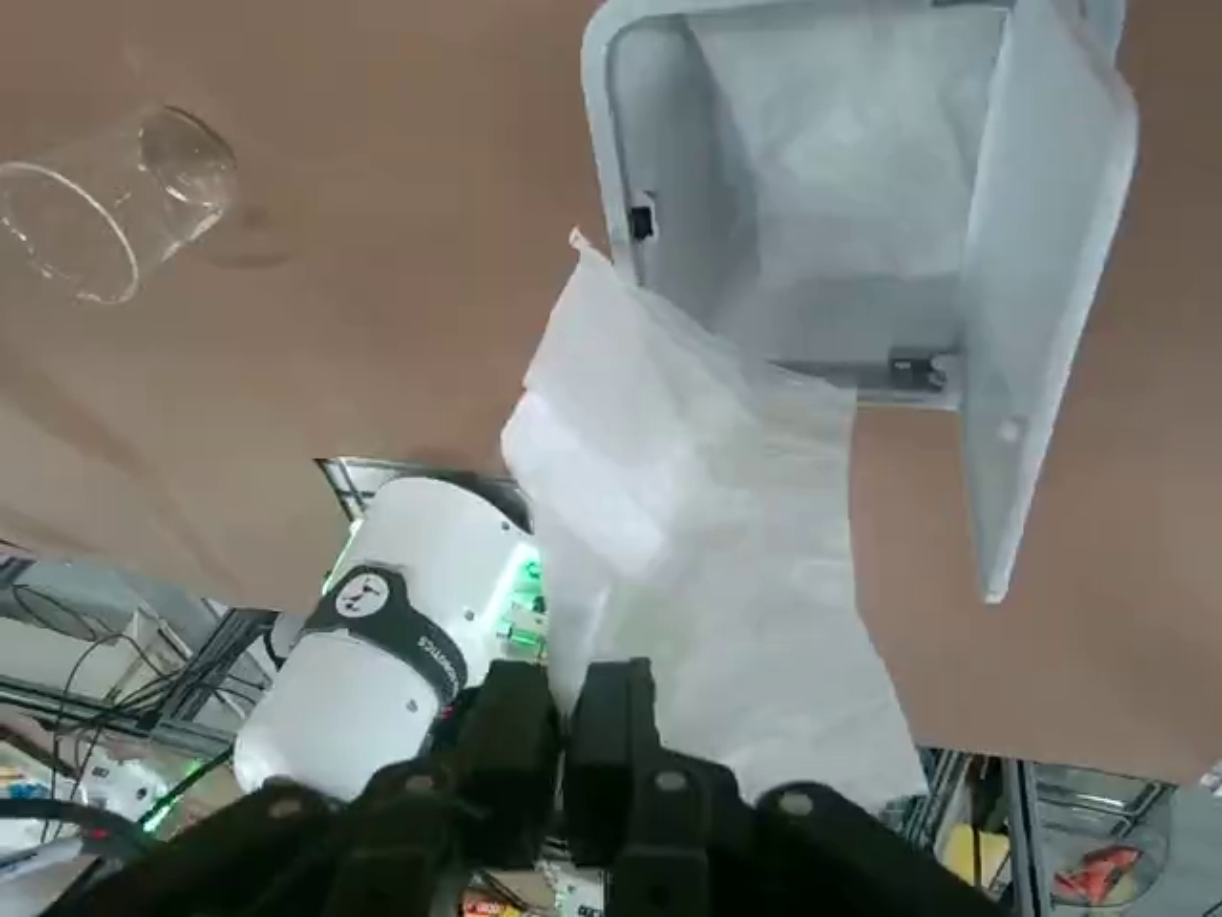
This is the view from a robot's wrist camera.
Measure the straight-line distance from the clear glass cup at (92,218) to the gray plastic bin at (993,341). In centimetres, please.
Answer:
About 45.0 cm.
